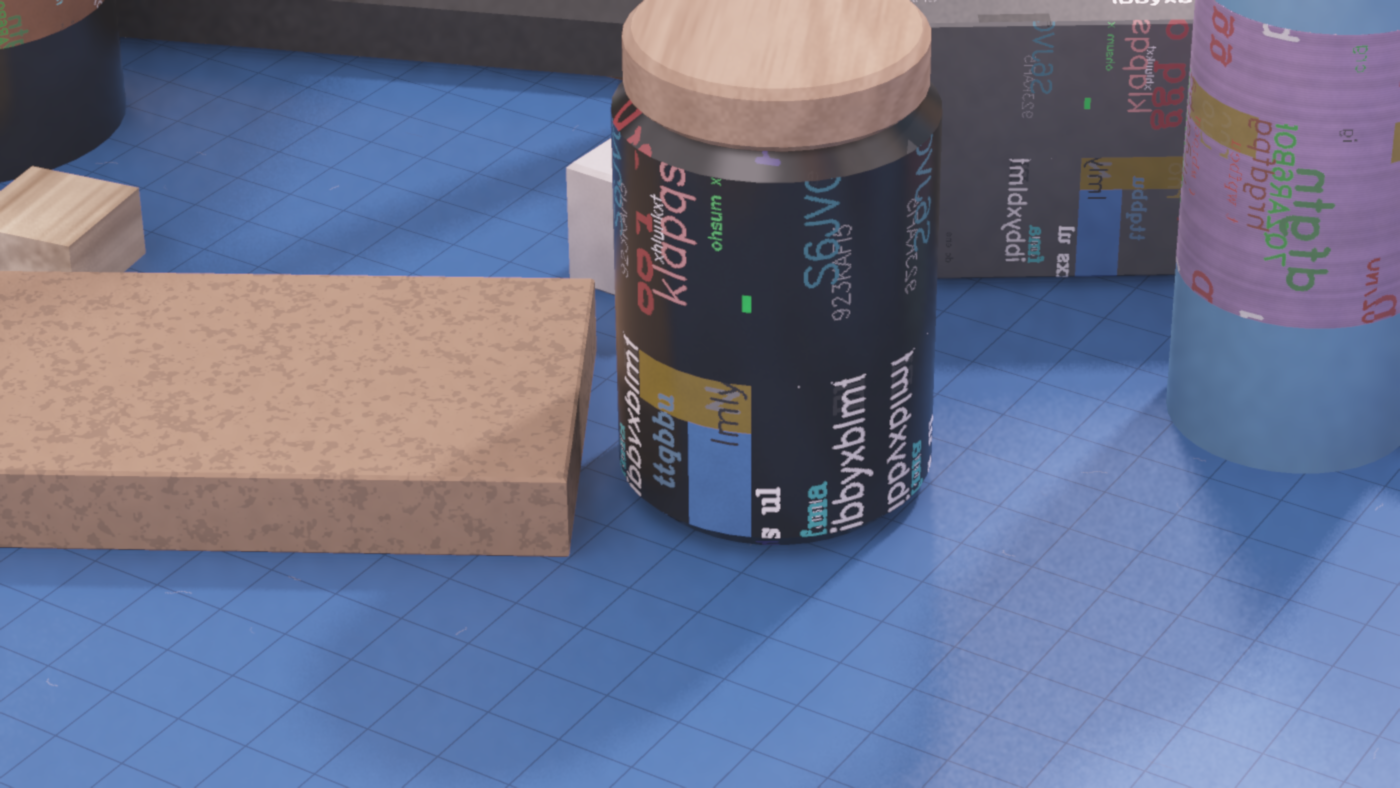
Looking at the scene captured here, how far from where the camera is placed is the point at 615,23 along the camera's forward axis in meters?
0.99

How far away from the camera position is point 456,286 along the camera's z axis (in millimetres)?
850

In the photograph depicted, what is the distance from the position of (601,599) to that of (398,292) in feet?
0.39

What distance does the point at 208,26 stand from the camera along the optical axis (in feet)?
3.33

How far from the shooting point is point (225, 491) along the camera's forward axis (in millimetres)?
779

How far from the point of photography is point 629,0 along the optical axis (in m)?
1.00

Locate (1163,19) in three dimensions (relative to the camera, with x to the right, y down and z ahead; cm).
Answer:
(11.6, -9.4, 85.3)

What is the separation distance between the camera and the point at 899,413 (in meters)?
0.78

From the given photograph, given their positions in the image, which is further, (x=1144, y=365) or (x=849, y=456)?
(x=1144, y=365)

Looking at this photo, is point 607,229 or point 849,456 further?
point 607,229

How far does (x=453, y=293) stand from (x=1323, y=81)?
223 mm

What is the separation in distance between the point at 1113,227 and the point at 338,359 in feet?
0.68

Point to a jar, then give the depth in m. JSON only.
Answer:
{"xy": [775, 262], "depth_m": 0.743}

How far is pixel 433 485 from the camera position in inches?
30.53

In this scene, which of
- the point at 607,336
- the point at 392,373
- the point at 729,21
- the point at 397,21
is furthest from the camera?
the point at 397,21

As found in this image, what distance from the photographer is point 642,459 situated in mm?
789

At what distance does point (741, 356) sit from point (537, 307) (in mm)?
98

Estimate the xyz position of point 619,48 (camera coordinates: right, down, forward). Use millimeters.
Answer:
(-23, -100, 990)
